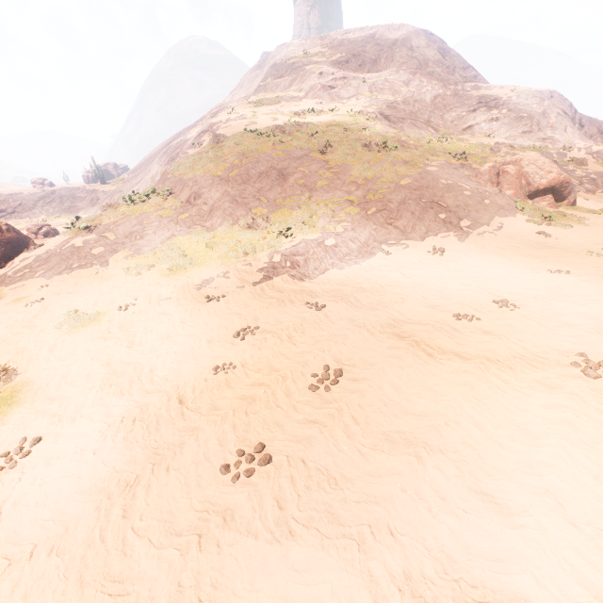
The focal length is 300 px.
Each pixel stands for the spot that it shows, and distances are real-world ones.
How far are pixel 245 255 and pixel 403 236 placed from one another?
697 cm

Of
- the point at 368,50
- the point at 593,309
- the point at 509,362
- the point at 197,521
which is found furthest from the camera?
the point at 368,50

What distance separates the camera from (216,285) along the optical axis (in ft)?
32.1

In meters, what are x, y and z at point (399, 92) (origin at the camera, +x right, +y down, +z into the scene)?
(11.38, -24.12, 34.84)

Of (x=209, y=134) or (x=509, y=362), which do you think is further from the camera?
(x=209, y=134)

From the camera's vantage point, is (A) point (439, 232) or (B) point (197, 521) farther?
(A) point (439, 232)

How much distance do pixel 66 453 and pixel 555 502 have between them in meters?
6.85

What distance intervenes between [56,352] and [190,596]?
22.3 feet

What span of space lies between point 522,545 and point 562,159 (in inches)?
1316

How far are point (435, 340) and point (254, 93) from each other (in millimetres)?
45083

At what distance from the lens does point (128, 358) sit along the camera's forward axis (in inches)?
276

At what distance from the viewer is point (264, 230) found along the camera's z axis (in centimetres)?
1267

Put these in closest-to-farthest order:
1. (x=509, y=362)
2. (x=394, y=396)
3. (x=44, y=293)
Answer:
1. (x=394, y=396)
2. (x=509, y=362)
3. (x=44, y=293)

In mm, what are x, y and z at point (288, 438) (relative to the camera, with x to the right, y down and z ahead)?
(-199, 2140, 4707)

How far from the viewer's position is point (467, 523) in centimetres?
344

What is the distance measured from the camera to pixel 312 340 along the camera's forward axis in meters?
7.24

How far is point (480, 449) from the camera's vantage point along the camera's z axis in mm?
4266

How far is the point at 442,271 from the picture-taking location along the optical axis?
10.9 metres

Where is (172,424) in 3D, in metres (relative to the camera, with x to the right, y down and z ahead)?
(-2.20, 2.10, 5.16)

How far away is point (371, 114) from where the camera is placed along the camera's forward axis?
97.0 feet

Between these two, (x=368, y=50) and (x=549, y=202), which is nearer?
(x=549, y=202)

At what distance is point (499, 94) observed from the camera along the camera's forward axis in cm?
3469

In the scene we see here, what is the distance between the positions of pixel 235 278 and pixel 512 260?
1028 centimetres
